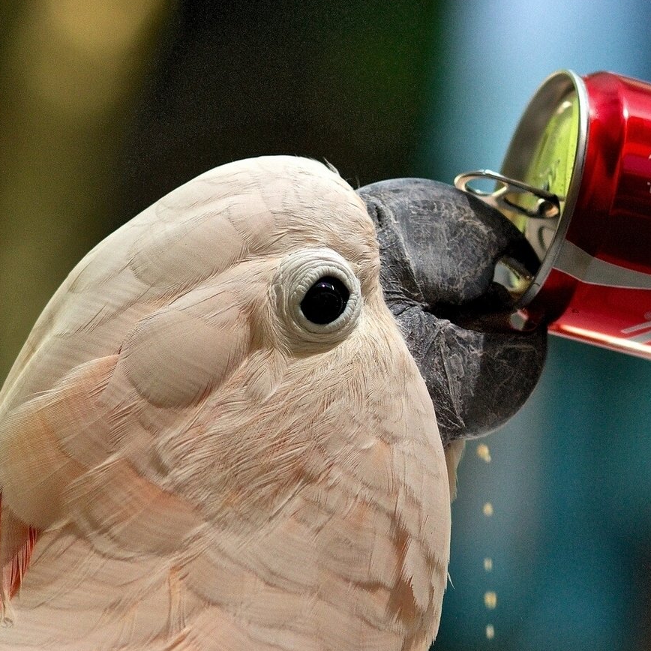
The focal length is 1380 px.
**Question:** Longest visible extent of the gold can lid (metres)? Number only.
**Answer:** 0.053

